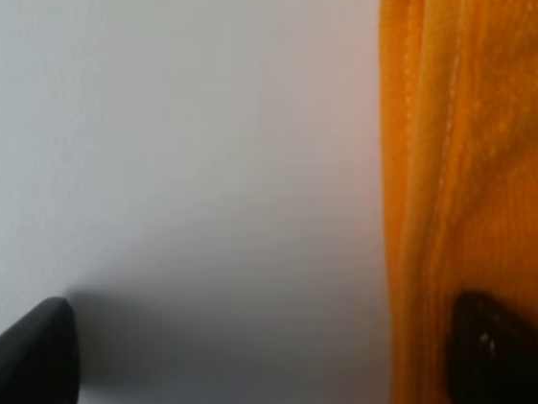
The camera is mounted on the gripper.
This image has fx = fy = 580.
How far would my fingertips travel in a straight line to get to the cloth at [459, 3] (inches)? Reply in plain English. The straight-line distance between the gripper tips and the cloth at [459, 3] is 2.9in.
